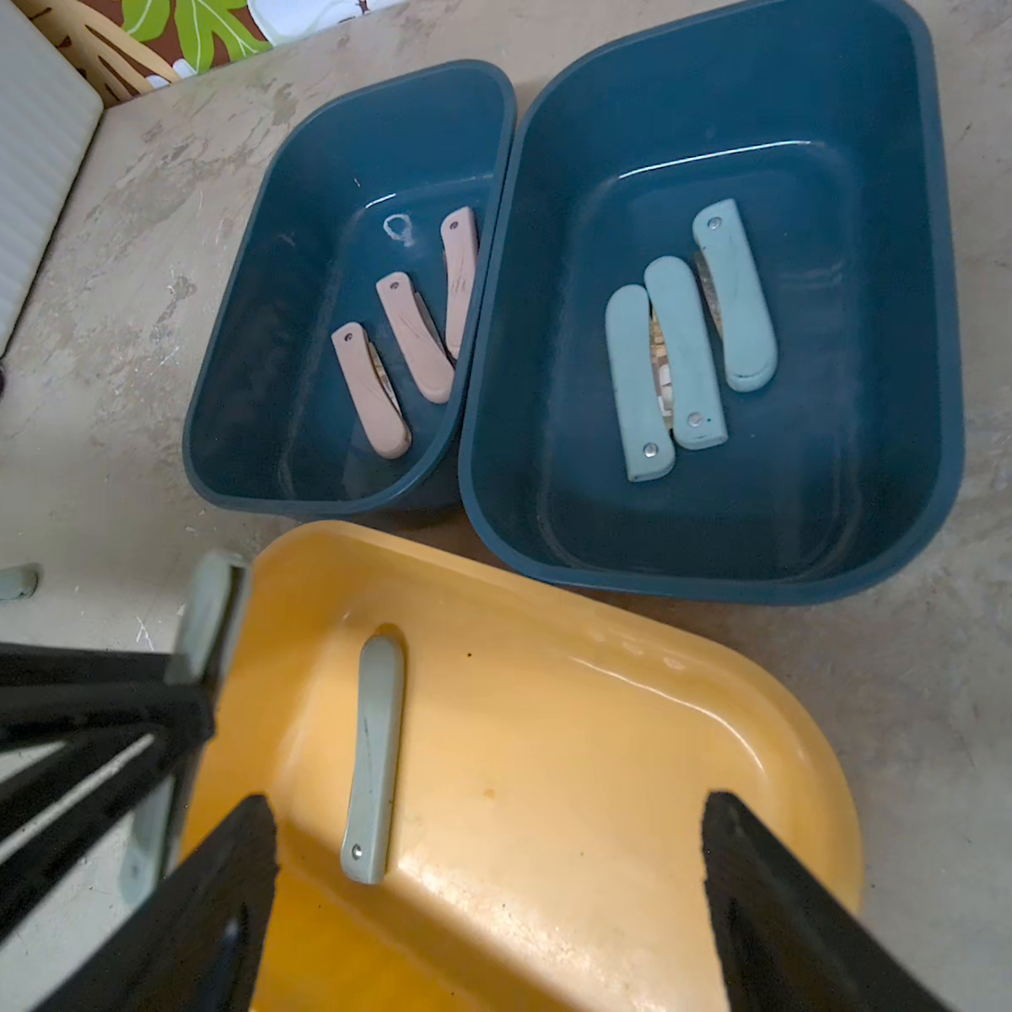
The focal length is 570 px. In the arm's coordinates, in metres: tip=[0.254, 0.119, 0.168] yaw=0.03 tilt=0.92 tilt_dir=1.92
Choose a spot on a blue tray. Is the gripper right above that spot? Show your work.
Blue tray: pixel (765, 103)
Where the gripper would land: (633, 791)
Offset right in the image: about 0.093 m
Offset up in the image: about 0.282 m
Image right, in the arm's axes = (cos(yaw), sin(yaw)) = (cos(0.03), sin(0.03)) = (1.000, 0.030)
Image up, in the arm's axes = (-sin(yaw), cos(yaw)) = (-0.030, 1.000)
Move = offset right * image right + offset up * image up = 0.093 * (1.000, 0.030) + 0.282 * (-0.030, 1.000) = (0.085, 0.285) m
Goal = tip + move = (0.254, 0.119) + (0.085, 0.285) = (0.339, 0.404) m
Distance to move = sqrt(0.085^2 + 0.285^2) = 0.297 m
Lined up (within 0.02 m)? 0.297 >= 0.02, so no
